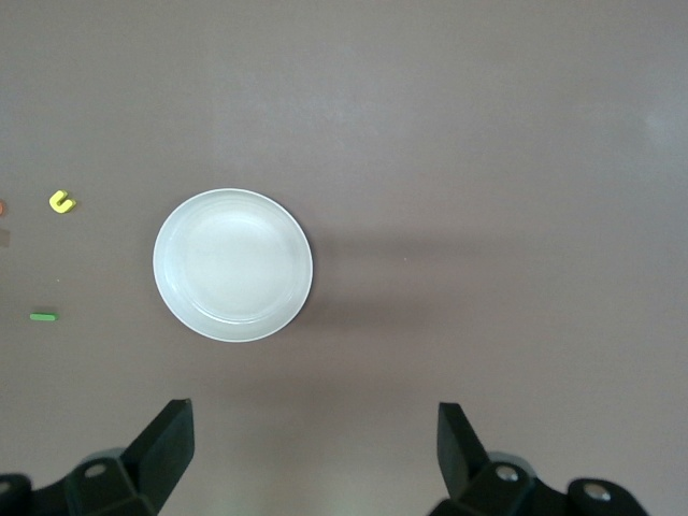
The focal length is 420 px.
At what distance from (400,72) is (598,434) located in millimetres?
579

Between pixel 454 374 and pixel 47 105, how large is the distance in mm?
626

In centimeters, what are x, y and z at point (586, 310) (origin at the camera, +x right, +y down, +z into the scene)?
(33.0, 6.9, 56.8)

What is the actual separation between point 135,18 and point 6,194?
0.896 ft

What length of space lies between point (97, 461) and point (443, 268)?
483mm

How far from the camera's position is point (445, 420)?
135 millimetres

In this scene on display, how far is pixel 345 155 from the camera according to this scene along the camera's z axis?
0.520 meters

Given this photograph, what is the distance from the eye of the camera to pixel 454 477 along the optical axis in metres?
0.126

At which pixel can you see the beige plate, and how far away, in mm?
(232,263), 541 mm

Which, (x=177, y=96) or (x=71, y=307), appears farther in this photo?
(x=71, y=307)

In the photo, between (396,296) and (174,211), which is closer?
(174,211)

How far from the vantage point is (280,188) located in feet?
1.731

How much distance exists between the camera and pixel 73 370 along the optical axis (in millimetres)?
571

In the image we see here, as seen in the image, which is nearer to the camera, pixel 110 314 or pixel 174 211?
pixel 174 211

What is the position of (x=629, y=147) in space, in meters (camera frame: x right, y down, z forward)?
(0.360, -0.143, 0.525)

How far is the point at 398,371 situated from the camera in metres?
0.579

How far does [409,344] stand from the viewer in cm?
57.1

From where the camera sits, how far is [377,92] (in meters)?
0.506
